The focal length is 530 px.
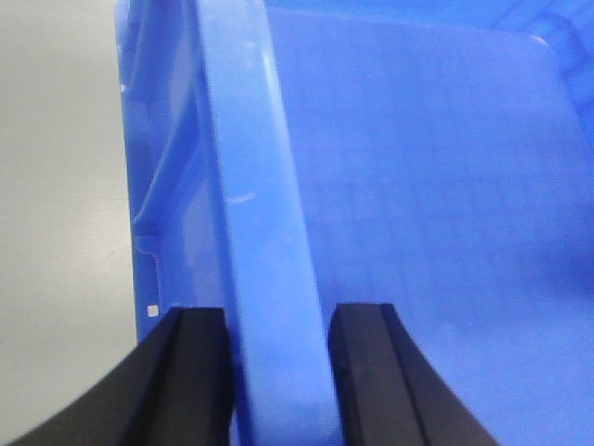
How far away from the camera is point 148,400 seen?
7.9 cm

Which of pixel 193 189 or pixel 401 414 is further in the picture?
pixel 193 189

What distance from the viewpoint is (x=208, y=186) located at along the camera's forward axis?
0.380ft

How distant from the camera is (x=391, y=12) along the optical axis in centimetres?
34.2

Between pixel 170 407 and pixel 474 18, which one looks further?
pixel 474 18

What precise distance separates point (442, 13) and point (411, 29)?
0.021 meters

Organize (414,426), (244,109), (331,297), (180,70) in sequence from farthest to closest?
(331,297), (180,70), (244,109), (414,426)

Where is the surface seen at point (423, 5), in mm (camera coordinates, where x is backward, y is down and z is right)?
(-339, -141, 82)

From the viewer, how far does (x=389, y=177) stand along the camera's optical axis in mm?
317

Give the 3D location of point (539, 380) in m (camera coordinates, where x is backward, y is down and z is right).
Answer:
(-0.315, 0.089, 0.137)

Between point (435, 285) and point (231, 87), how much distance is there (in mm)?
239

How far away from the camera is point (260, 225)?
0.110 metres

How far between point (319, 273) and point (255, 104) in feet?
0.680

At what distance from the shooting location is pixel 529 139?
37.0 centimetres

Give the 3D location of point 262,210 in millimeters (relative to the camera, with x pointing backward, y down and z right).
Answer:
(-111, -3, -7)

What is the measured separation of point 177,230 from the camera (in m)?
0.213

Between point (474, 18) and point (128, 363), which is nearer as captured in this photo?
point (128, 363)

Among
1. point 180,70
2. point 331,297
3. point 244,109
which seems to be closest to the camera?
point 244,109

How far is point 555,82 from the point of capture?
402mm

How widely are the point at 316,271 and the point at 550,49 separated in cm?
25.5

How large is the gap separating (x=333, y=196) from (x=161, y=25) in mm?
159

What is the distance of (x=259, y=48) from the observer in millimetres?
111

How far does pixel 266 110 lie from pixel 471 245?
0.247 meters
